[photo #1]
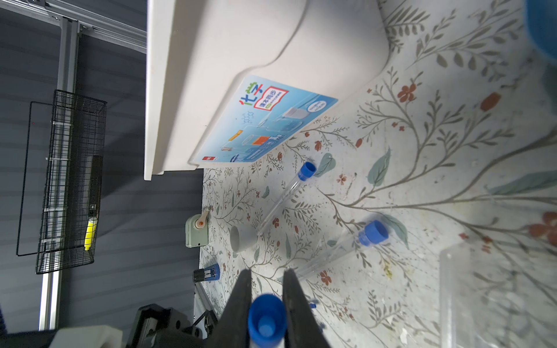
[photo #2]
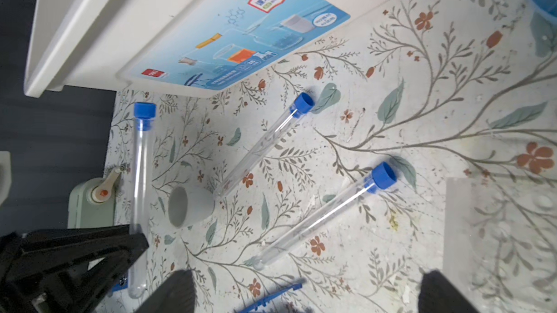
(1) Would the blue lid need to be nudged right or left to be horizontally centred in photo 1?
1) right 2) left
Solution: 2)
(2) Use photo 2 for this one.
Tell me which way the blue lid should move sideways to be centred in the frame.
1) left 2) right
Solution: 2)
